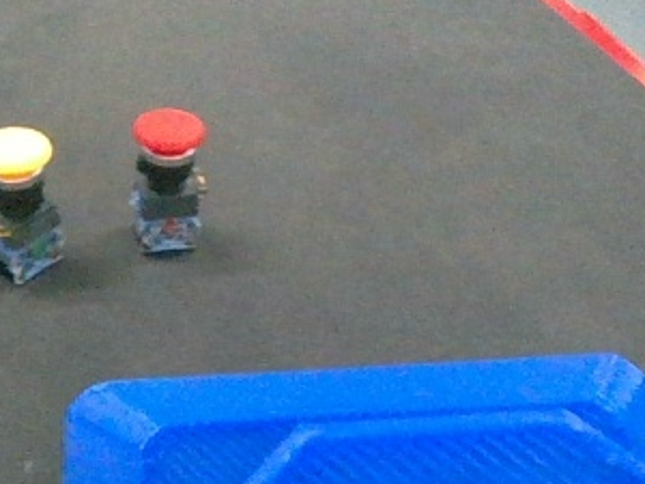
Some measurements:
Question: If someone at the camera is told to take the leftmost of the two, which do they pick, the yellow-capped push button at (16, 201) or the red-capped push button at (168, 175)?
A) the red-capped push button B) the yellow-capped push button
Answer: B) the yellow-capped push button

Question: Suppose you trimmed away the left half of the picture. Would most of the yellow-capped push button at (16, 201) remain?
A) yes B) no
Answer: B) no

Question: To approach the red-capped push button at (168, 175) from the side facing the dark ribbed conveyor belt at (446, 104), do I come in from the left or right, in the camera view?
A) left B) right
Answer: B) right

